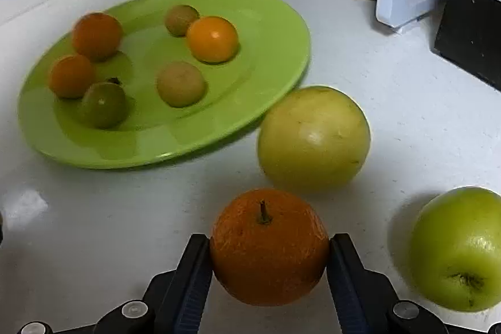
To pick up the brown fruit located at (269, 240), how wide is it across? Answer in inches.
about 1.5 in
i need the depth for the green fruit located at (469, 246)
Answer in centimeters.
about 10.2 cm
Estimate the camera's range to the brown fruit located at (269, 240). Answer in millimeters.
about 102 mm
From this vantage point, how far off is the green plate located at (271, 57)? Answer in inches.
about 9.0 in
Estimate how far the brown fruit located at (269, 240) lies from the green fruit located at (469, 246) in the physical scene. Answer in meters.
about 0.068 m
